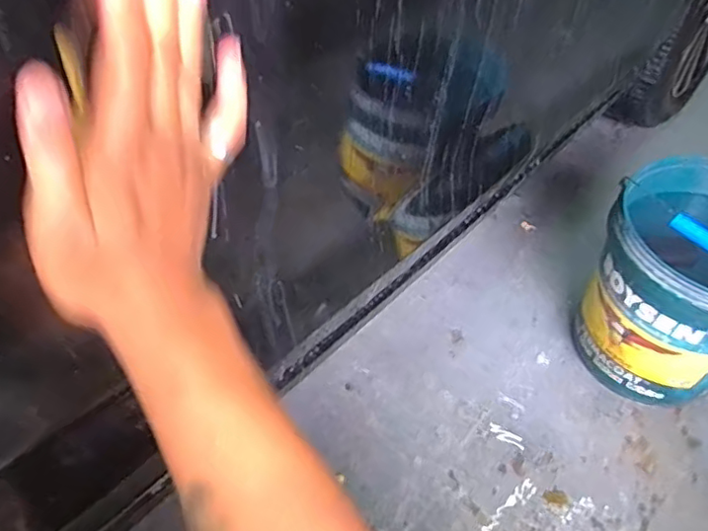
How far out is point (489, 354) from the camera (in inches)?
42.93

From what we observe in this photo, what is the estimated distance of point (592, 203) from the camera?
1.415 metres

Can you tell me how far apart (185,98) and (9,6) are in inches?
3.17

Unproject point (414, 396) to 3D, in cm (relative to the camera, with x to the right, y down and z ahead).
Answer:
(10.6, 23.2, 104.1)

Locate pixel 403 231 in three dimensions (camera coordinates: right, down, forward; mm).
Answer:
(53, -36, 646)

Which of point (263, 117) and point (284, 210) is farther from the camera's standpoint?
point (284, 210)

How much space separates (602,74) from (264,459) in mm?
912

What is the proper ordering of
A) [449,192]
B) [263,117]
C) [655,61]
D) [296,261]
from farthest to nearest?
[655,61] > [449,192] > [296,261] > [263,117]

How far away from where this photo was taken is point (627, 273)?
2.947 ft

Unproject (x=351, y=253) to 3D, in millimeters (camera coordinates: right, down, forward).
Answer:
(-3, -12, 595)

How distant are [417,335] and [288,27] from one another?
82.7 cm

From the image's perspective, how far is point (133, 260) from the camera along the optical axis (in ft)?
0.916

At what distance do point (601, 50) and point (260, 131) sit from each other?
70.2cm

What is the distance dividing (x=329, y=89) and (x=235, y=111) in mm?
110

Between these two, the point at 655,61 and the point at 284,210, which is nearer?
the point at 284,210

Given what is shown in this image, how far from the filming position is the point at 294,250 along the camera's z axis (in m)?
0.521

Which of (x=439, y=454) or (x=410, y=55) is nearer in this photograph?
(x=410, y=55)

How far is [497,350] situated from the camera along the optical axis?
1096 millimetres

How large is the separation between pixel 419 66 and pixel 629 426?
0.777 metres

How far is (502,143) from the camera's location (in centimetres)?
76.5

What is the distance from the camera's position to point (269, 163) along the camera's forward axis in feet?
1.388

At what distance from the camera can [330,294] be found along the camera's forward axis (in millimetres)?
600

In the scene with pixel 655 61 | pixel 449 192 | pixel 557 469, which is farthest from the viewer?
pixel 655 61
